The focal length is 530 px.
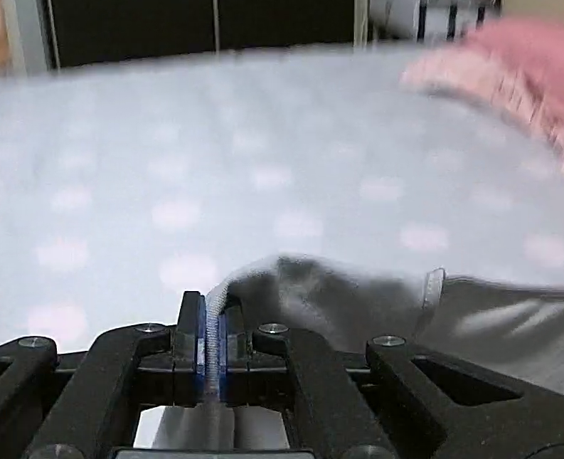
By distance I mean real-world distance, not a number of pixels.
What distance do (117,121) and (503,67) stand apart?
35.04 inches

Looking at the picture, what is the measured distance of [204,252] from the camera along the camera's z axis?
70.1 centimetres

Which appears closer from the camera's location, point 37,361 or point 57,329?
point 37,361

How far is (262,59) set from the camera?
1458 millimetres

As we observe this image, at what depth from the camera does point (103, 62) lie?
224.2 centimetres

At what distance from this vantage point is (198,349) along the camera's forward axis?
0.106 metres

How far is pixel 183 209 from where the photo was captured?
0.789m

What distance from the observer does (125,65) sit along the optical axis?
2.274 meters

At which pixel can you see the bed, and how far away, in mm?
[139, 157], 936 mm

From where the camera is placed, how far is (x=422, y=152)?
957mm

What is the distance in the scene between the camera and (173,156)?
93.6 cm

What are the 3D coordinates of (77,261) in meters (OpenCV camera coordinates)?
(-0.270, 0.046, 0.669)

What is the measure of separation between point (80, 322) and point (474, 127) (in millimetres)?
869

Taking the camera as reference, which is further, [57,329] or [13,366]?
[57,329]

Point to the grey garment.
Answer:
(530, 342)

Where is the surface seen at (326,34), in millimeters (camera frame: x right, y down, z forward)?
(228, -933, 2434)

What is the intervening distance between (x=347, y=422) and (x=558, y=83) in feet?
3.669

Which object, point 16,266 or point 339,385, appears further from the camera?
point 16,266

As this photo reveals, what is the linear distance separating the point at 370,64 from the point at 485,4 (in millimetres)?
664
